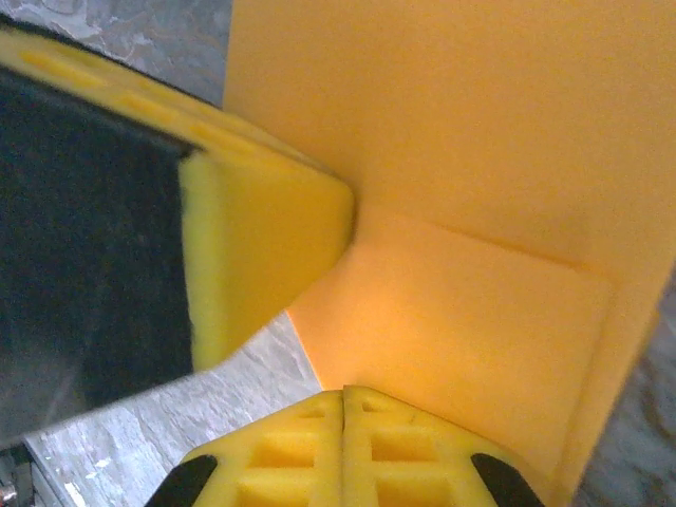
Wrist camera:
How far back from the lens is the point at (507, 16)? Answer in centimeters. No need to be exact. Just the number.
6
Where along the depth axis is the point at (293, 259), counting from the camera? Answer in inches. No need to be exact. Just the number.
3
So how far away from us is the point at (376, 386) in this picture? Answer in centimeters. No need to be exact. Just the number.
9
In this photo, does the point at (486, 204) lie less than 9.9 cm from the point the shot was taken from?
yes
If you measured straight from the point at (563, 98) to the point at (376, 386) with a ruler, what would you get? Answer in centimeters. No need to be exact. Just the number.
6
